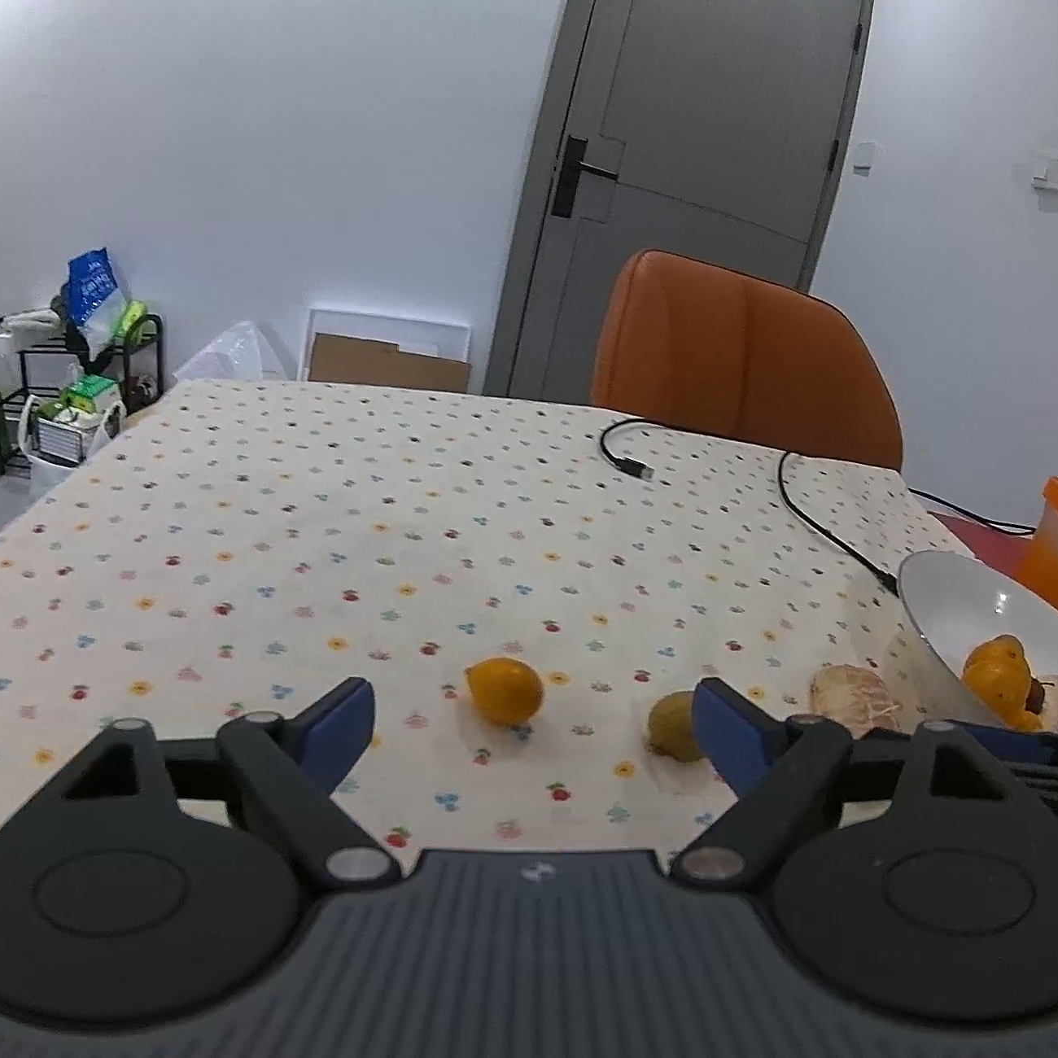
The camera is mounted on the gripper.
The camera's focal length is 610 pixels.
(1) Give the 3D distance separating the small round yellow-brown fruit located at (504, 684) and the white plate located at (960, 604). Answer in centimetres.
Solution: About 30.7cm.
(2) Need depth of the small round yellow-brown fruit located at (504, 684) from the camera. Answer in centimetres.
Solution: The camera is 19.9cm from the small round yellow-brown fruit located at (504, 684).
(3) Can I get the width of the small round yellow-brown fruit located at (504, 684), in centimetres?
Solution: About 2.5cm, judging by the image.
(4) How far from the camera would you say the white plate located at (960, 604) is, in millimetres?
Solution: The depth is 319mm.
